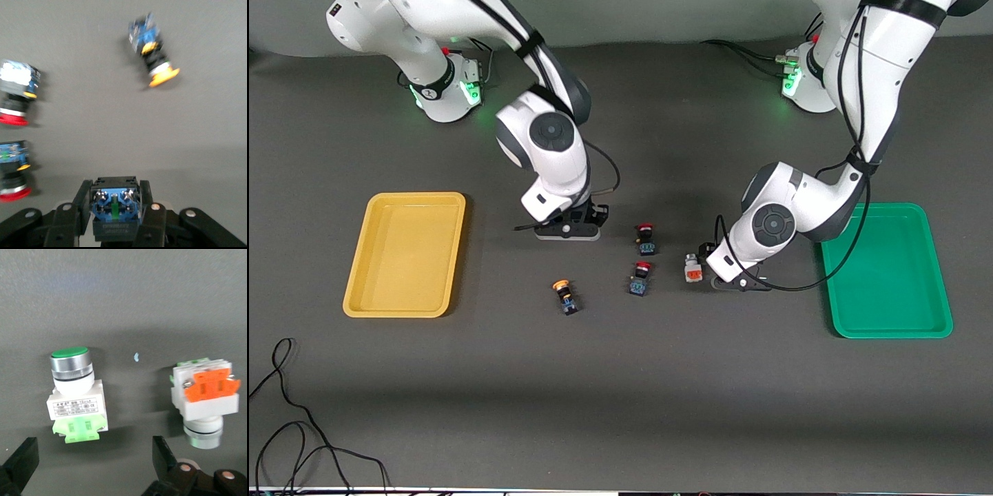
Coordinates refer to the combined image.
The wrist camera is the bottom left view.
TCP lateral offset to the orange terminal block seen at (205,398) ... Right by 7.4 centimeters.
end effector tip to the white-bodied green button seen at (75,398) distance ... 5.9 centimeters.
